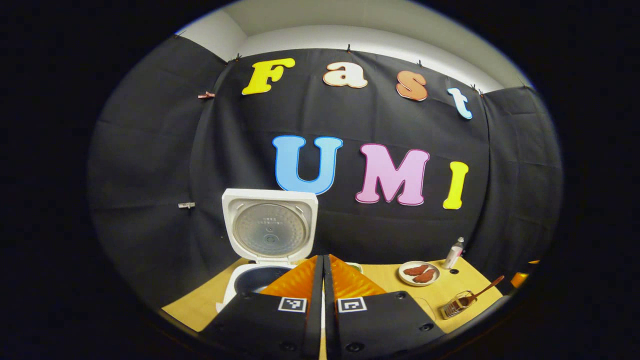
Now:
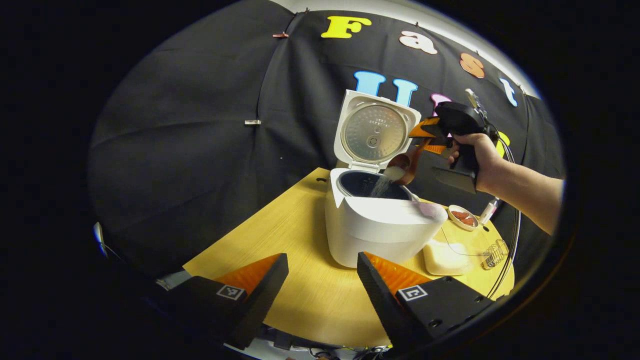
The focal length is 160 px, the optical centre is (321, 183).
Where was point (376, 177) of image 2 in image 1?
[285, 270]
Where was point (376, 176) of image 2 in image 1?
[285, 269]
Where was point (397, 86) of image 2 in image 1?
[319, 147]
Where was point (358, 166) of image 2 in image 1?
[266, 261]
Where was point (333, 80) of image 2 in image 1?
[253, 151]
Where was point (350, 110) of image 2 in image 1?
[233, 213]
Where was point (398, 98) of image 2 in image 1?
[321, 162]
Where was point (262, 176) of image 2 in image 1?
[207, 254]
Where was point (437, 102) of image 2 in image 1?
[368, 154]
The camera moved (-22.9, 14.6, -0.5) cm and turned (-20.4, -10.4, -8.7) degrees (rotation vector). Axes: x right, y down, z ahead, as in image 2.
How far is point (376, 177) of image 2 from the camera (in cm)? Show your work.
Match in image 1: (285, 270)
Lens distortion: too large to triangulate
Depth by eye ≈ 48.3 cm
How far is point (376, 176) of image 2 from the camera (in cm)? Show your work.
Match in image 1: (285, 269)
Lens distortion: too large to triangulate
Depth by eye ≈ 48.1 cm
